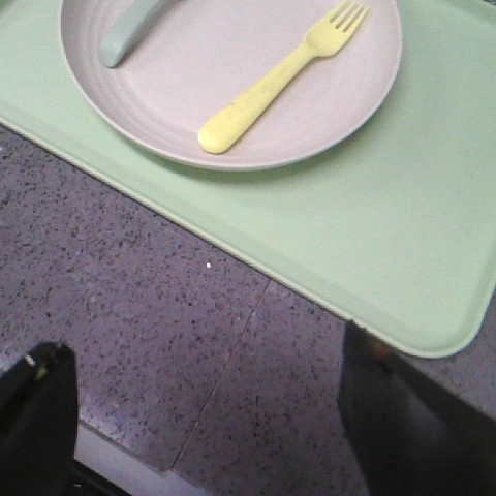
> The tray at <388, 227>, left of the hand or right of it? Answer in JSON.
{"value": "right"}
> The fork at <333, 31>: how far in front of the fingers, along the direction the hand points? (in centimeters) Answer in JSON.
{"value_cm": 29.5}
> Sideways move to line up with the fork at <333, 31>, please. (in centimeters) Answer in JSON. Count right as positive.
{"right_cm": 9.3}
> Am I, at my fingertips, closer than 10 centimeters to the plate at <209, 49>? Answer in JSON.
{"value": false}
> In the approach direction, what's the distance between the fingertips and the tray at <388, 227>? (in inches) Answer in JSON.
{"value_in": 7.9}
